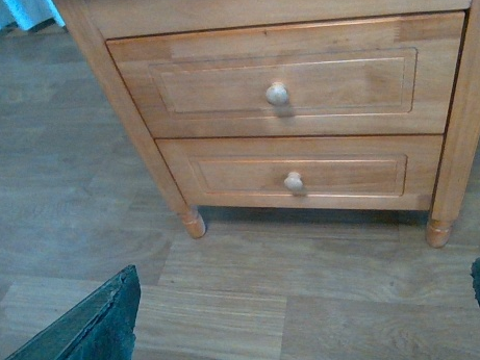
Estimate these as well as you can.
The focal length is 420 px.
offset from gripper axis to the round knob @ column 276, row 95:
Right 0.1 in / down 2.9 in.
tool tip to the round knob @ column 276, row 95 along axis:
14.2 in.
